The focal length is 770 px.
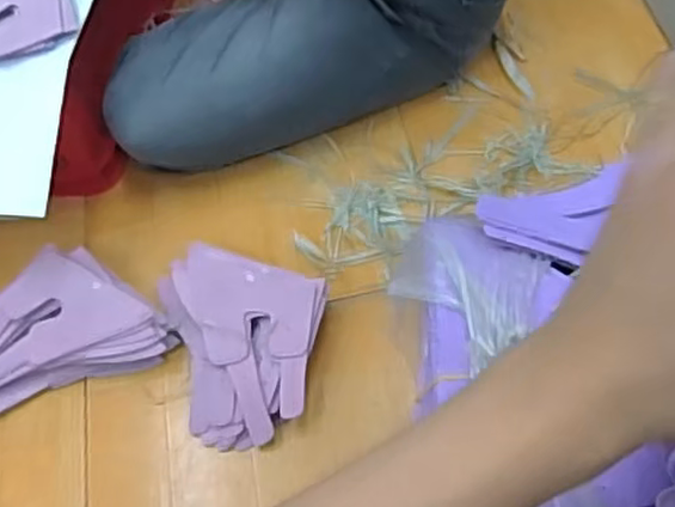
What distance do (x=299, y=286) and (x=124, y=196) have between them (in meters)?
0.292

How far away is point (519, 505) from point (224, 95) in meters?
0.699

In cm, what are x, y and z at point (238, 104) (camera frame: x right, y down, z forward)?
(-11.2, -17.0, 88.9)

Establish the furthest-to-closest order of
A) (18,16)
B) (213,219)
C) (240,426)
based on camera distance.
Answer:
(213,219), (18,16), (240,426)

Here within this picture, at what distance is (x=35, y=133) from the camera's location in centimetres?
80.6

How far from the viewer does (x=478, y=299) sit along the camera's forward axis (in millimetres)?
413

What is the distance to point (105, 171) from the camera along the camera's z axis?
97.8cm

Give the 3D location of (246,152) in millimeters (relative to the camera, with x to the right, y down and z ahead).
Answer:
(-111, -125, 967)

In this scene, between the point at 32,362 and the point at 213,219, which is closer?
the point at 32,362

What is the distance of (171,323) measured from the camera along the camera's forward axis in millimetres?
847

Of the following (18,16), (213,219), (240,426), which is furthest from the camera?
(213,219)

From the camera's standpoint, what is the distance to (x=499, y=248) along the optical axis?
17.05 inches

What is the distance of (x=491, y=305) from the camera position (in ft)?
1.346

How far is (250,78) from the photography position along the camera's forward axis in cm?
87.7

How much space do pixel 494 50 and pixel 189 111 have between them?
42.0 cm

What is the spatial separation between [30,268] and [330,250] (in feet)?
1.065

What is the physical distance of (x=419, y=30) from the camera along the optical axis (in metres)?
0.902

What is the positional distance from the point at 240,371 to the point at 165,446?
0.107 meters

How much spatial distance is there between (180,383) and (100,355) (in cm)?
8.7

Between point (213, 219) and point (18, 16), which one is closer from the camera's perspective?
point (18, 16)

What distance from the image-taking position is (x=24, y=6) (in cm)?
86.2

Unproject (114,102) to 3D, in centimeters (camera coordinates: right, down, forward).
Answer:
(-24.5, -16.8, 87.5)

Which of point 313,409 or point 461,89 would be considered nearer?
point 313,409
